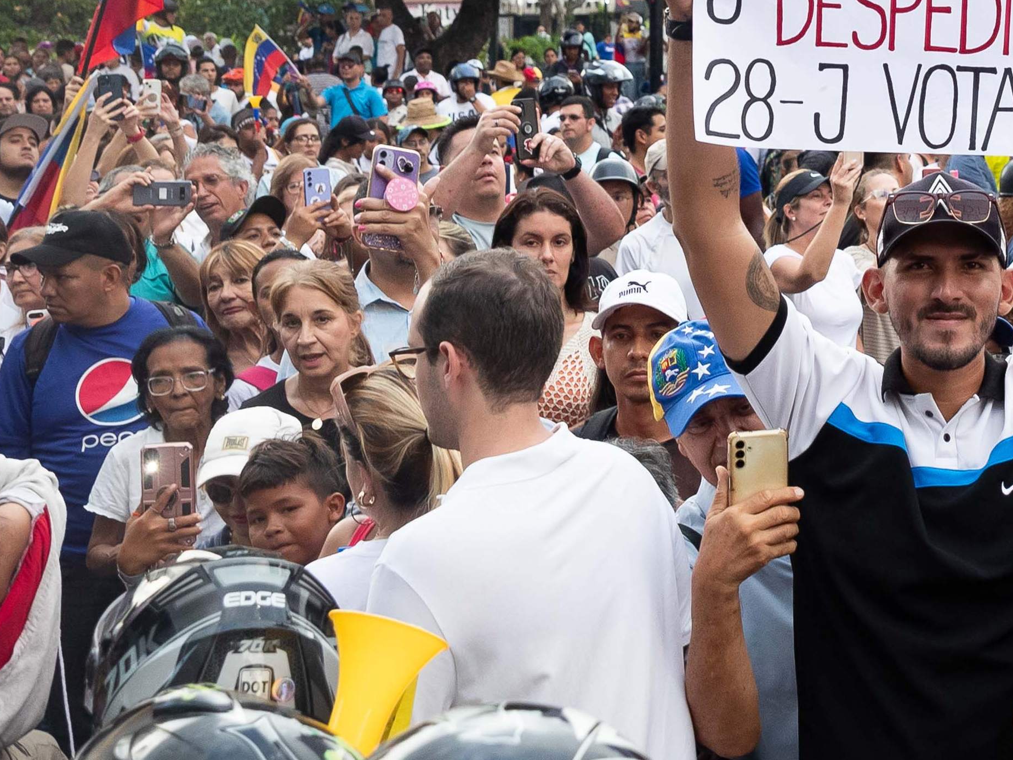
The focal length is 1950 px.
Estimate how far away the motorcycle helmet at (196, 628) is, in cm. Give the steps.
Edge pixels: (89, 655), (338, 654)
Physical size ≈ 32.0 cm
Size in pixels = √((338 − 89)² + (655 − 654)²) = 249 px
Distance = focal length × physical size ÷ size in pixels = 1950 × 32.0 ÷ 249 = 250.6 cm
